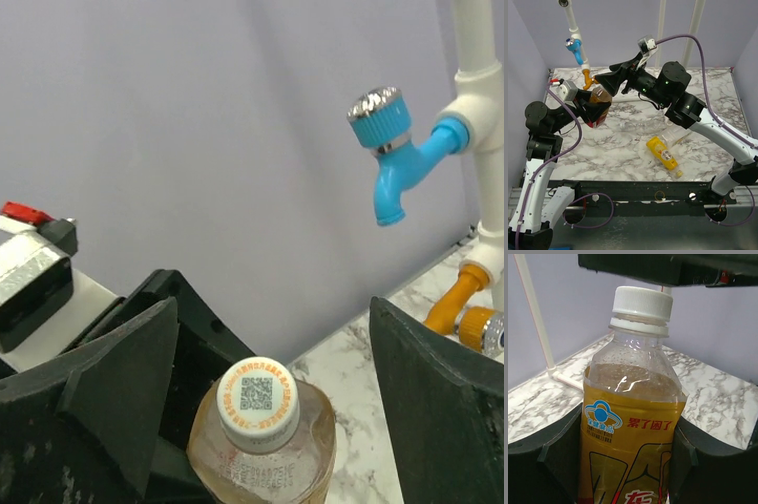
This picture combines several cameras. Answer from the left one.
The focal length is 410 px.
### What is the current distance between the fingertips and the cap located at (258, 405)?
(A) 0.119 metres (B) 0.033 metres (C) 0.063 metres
(B) 0.033 metres

